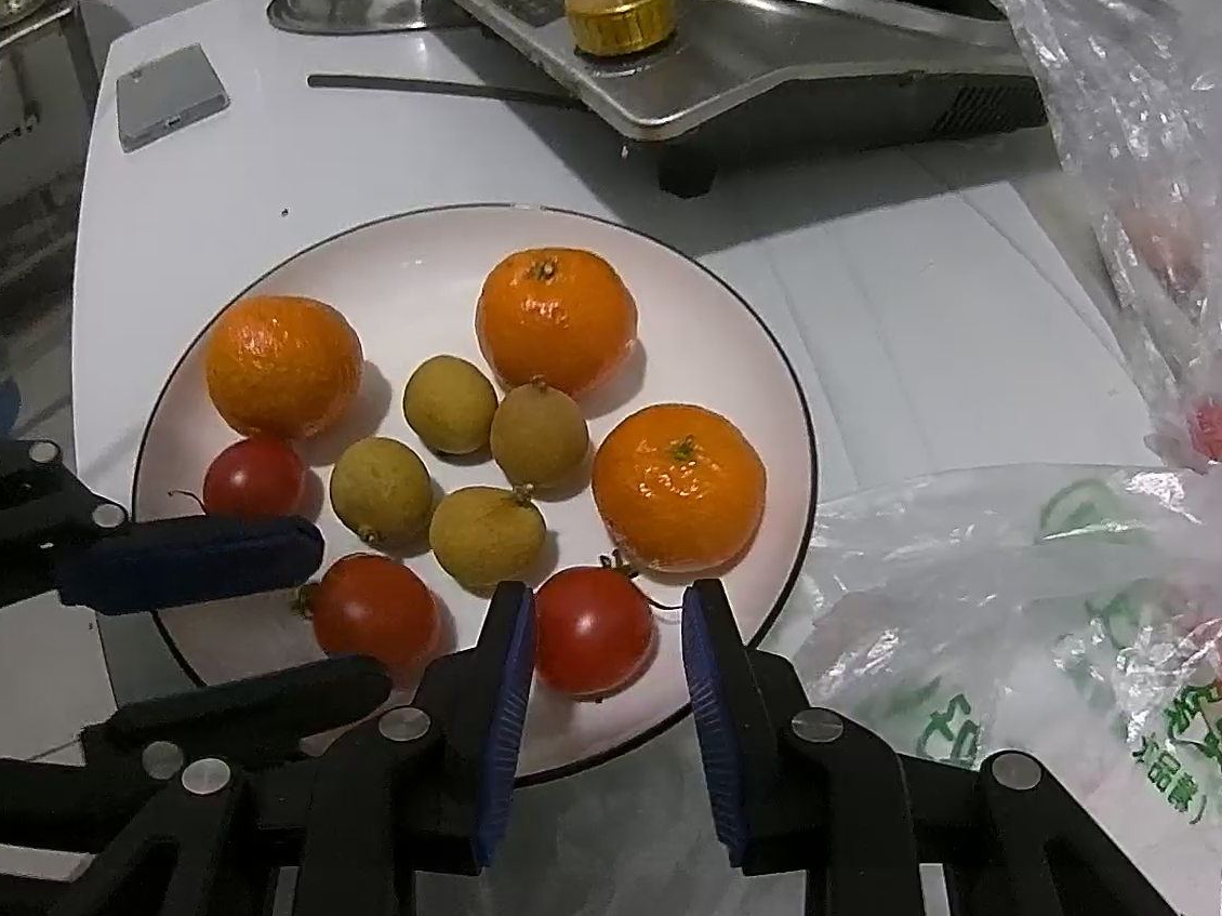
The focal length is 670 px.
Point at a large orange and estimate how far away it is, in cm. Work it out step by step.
Position in the image: (679, 485)
Edges: (593, 488), (765, 488)
Apparent span = 765 - 593 = 172 px
Physical span: about 3.9 cm
Distance = focal length * physical span / apparent span = 670 * 3.9 / 172 = 15.2 cm
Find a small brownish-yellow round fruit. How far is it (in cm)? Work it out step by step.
Position in the image: (451, 397)
Edges: (438, 452), (460, 358)
Apparent span = sqrt((460 - 438)^2 + (452 - 358)^2) = 97 px
Physical span: about 2.5 cm
Distance = focal length * physical span / apparent span = 670 * 2.5 / 97 = 17.3 cm
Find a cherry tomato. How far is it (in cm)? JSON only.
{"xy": [595, 622], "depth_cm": 13.1}
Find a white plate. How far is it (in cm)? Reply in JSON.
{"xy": [409, 275], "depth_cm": 20.9}
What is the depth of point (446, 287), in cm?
21.2
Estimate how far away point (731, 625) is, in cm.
10.2
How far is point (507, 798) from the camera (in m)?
0.079
